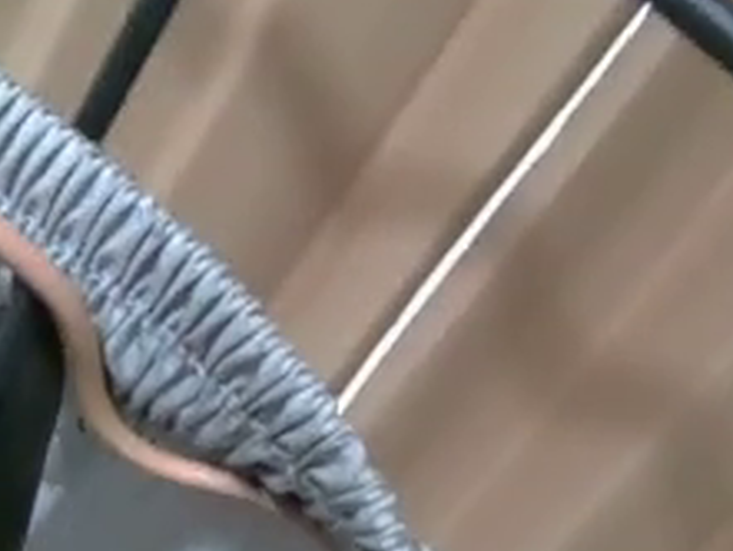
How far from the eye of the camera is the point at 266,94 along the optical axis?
712mm

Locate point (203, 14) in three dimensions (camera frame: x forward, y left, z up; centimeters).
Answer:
(72.5, 10.5, 16.8)

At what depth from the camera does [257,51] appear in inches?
27.78

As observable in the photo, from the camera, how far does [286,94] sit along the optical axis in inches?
27.79

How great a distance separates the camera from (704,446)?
0.662 m

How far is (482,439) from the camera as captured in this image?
72.1cm

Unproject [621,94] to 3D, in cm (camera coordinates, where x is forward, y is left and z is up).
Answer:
(61.8, -14.5, 10.1)

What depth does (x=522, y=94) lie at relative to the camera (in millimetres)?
641

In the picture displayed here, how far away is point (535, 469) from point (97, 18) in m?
0.435

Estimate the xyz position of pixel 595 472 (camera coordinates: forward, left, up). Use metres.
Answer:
(0.695, -0.151, -0.130)

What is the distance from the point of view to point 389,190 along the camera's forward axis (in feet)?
2.298

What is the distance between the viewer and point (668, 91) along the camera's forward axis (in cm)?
60.8

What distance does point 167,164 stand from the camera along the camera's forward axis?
77.3cm
